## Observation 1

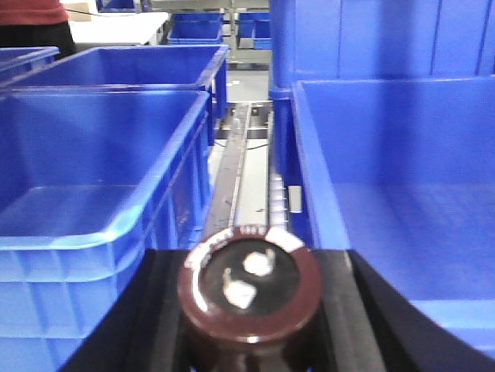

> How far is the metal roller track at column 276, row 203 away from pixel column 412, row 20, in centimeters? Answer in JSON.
{"result_cm": 32.5}
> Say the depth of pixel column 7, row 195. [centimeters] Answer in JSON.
{"result_cm": 63.4}
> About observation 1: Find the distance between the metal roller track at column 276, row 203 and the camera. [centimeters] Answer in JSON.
{"result_cm": 67.1}
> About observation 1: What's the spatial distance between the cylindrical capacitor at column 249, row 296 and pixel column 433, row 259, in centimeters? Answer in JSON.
{"result_cm": 47.6}
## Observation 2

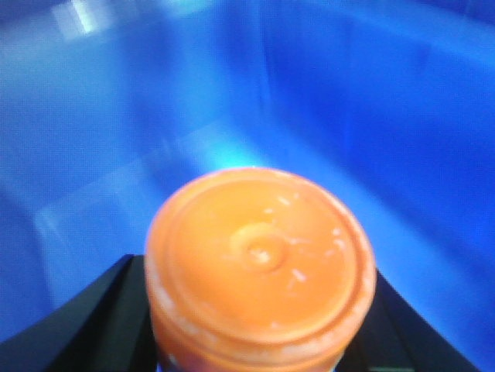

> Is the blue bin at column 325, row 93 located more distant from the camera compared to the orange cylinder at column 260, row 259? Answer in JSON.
{"result": true}
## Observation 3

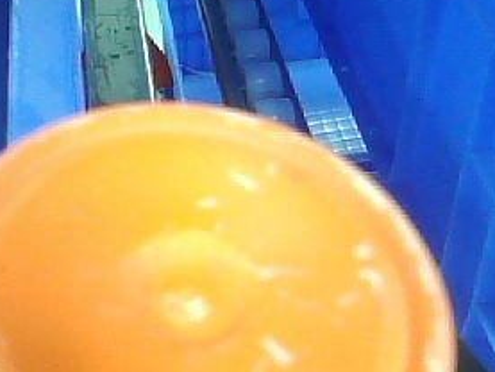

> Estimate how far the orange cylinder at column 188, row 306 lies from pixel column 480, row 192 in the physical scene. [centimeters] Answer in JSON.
{"result_cm": 28.0}
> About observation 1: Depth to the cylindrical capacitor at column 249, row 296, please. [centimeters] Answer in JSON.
{"result_cm": 8.8}
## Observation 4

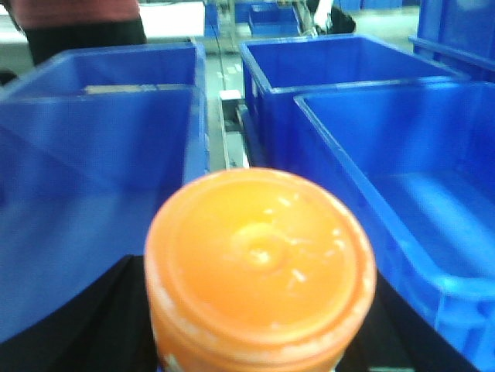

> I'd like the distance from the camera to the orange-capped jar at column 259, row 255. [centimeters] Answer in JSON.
{"result_cm": 8.1}
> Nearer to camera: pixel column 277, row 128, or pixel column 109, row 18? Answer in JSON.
{"result": "pixel column 277, row 128"}
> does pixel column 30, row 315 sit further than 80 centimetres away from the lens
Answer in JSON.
{"result": false}
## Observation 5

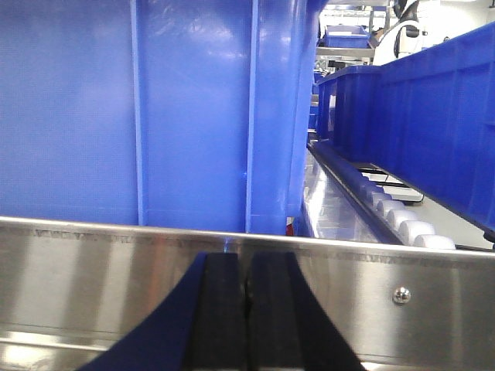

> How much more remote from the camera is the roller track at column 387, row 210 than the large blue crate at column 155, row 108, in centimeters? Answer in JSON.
{"result_cm": 13.2}
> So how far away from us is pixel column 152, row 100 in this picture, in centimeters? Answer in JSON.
{"result_cm": 22.8}
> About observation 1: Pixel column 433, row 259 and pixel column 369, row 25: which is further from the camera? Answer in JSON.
{"result": "pixel column 369, row 25"}
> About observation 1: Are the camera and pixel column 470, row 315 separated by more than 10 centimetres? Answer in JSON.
{"result": true}
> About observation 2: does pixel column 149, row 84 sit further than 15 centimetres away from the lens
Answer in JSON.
{"result": true}
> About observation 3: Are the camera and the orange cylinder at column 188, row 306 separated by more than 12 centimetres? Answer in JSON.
{"result": false}
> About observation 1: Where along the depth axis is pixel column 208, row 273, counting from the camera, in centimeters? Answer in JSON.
{"result_cm": 9.2}
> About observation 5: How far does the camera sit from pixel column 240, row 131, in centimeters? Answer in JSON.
{"result_cm": 23.2}
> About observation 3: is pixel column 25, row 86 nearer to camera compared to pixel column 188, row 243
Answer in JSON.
{"result": false}
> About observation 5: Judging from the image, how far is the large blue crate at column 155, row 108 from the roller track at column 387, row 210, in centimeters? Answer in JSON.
{"result_cm": 24.3}
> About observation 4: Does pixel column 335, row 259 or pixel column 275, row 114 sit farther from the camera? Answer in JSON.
{"result": "pixel column 275, row 114"}
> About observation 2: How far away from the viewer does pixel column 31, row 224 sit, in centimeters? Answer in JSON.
{"result_cm": 36.7}
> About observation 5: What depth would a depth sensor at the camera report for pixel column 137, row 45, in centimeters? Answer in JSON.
{"result_cm": 21.8}
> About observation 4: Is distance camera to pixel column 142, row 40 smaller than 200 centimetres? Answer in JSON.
{"result": true}
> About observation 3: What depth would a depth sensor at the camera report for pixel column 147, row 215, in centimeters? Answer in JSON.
{"result_cm": 8.4}
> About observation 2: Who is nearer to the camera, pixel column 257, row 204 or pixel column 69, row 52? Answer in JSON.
{"result": "pixel column 257, row 204"}
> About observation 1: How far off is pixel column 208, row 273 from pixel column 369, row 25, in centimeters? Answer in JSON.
{"result_cm": 59.9}
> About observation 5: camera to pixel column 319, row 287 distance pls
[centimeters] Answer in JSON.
{"result_cm": 22.7}
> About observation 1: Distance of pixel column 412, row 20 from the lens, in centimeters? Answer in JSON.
{"result_cm": 60.2}
